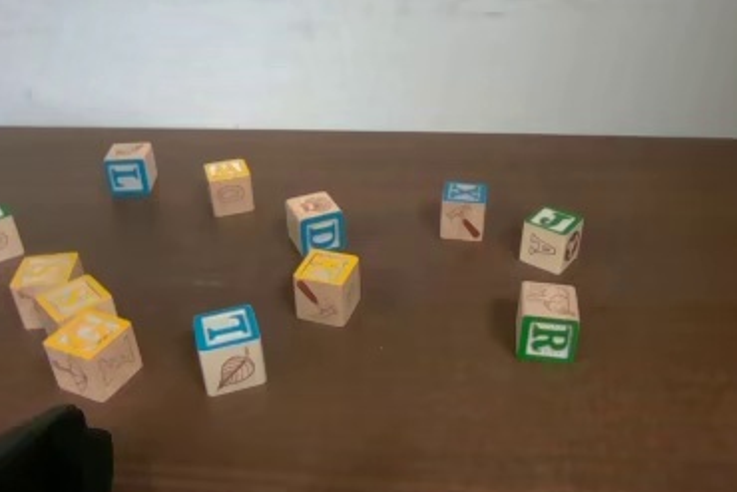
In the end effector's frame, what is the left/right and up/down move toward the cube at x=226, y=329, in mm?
left by 93 millimetres; down by 118 millimetres
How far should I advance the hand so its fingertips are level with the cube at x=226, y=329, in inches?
7.8 inches
